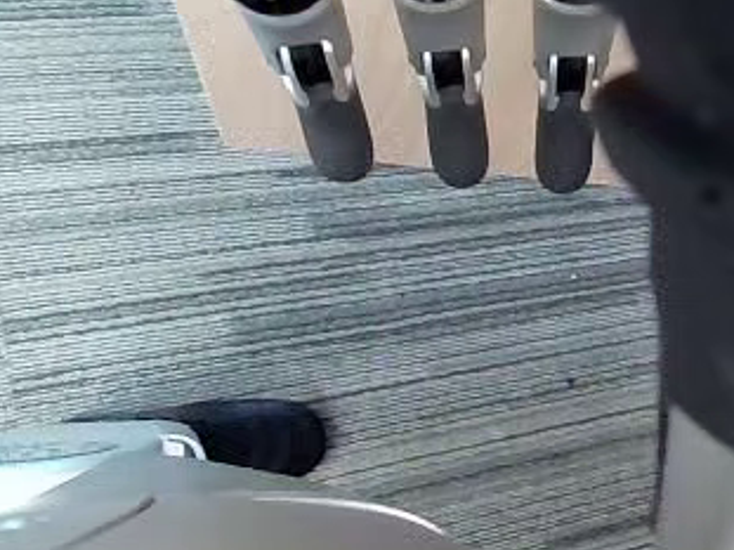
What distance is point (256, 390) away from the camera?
0.600 meters

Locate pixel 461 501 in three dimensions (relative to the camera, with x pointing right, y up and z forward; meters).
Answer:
(0.078, -0.187, 0.588)

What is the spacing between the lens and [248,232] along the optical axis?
24.52 inches

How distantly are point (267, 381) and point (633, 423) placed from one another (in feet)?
1.027

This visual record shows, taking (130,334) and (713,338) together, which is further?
(130,334)

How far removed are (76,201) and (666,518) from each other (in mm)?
607

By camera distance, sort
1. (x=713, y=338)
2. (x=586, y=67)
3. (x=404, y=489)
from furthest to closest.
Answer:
(x=404, y=489) > (x=586, y=67) > (x=713, y=338)

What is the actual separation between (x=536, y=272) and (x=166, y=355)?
305 millimetres

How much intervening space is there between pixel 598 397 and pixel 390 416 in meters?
0.182

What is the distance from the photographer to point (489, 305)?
62.0 cm

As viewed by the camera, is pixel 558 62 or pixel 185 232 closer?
pixel 558 62

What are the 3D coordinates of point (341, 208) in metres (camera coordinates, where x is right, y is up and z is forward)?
(-0.018, 0.055, 0.630)

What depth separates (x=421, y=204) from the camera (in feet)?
2.079

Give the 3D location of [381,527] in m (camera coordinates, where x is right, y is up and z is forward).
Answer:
(0.003, -0.048, 0.139)

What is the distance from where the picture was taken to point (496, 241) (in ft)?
2.069

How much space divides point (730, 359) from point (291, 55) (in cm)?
9.8

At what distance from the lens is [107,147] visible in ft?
2.069

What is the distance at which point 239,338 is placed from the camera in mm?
607

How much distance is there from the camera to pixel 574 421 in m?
0.603

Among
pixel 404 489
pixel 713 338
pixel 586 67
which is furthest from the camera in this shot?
pixel 404 489

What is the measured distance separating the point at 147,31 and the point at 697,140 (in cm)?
65.8

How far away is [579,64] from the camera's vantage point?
5.23 inches

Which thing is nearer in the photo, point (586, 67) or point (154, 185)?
point (586, 67)
